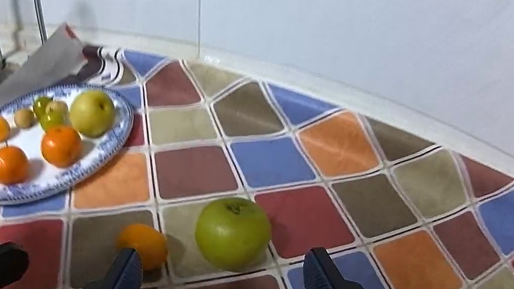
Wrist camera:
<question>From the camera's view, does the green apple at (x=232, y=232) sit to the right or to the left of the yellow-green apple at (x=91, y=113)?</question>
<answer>right</answer>
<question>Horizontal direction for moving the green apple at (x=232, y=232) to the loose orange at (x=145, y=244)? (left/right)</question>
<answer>left</answer>
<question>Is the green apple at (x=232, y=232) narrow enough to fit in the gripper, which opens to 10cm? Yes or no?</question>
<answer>yes</answer>
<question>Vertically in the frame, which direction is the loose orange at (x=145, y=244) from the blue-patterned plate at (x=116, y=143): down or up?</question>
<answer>down</answer>
